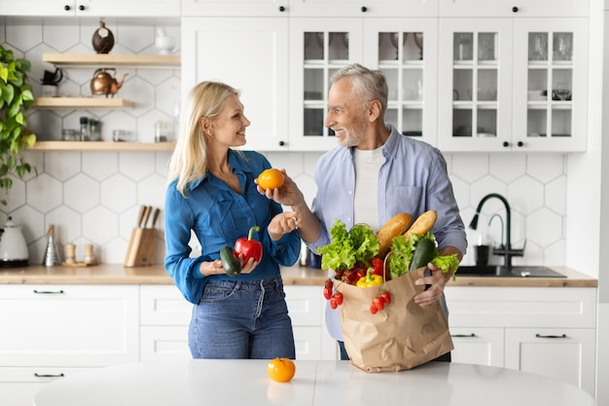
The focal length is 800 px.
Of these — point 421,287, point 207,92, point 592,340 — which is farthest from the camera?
point 592,340

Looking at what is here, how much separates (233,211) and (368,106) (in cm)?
57

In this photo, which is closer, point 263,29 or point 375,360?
point 375,360

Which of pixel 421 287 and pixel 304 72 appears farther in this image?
pixel 304 72

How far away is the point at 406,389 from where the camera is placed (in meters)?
2.07

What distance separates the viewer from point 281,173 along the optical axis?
2.47 meters

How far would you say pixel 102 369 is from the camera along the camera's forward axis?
7.52 feet

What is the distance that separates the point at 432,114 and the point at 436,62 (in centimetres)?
26

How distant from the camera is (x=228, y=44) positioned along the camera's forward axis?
158 inches

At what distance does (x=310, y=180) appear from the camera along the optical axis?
174 inches

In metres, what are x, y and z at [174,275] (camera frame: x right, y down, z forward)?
(-0.42, 0.23, 2.57)

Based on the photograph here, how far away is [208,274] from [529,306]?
197cm

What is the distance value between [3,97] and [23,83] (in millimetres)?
181

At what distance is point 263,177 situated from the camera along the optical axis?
8.08ft

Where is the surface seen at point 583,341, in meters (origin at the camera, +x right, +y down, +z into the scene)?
(1.35, 0.67, 3.88)

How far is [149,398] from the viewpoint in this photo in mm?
2025

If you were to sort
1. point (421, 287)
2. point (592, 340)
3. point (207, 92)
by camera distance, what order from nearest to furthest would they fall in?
point (421, 287)
point (207, 92)
point (592, 340)

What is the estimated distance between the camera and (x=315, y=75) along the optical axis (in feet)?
13.3

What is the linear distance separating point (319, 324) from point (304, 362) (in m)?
1.50

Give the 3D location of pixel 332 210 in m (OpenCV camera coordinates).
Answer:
(0.09, 0.03, 2.71)

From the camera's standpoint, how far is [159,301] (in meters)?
3.88

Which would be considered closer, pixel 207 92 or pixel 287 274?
pixel 207 92

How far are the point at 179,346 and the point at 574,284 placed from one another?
6.35 feet
